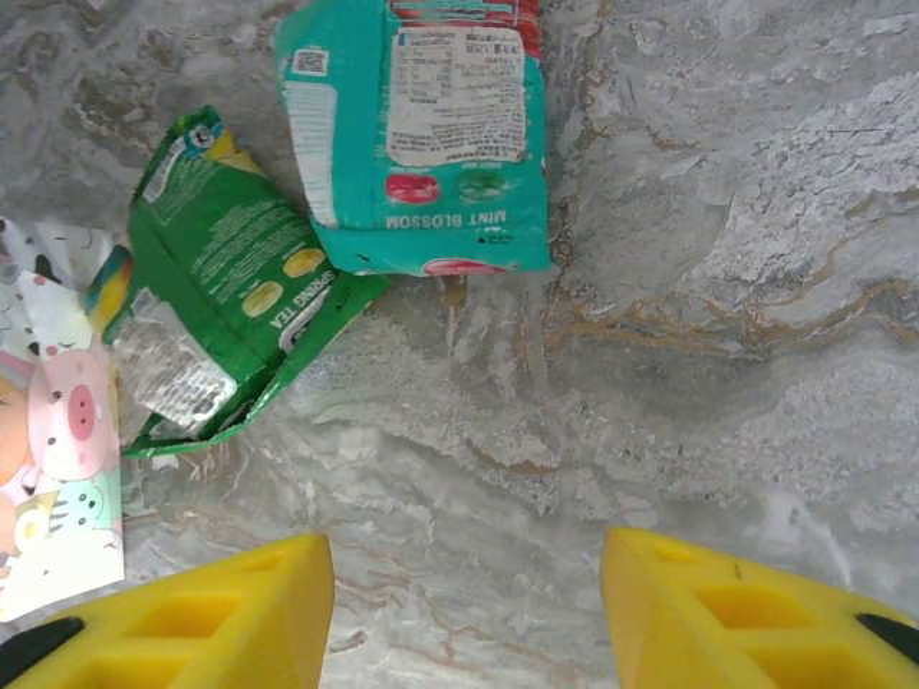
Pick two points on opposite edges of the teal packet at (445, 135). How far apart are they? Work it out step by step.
True span ≈ 8.9 cm
Endpoints: (291, 140), (544, 133)
Span in pixels = √((544 - 291)² + (140 - 133)²) = 253 px
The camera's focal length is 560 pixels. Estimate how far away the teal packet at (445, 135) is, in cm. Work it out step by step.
Distance from the camera = focal length · true span / span in pixels = 560 · 8.9 / 253 = 19.7 cm
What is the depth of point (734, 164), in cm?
19.5
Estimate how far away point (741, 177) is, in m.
0.194
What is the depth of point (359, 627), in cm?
25.5
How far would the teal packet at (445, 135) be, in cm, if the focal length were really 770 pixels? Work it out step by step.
Distance from the camera = focal length · true span / span in pixels = 770 · 8.9 / 253 = 27.1 cm
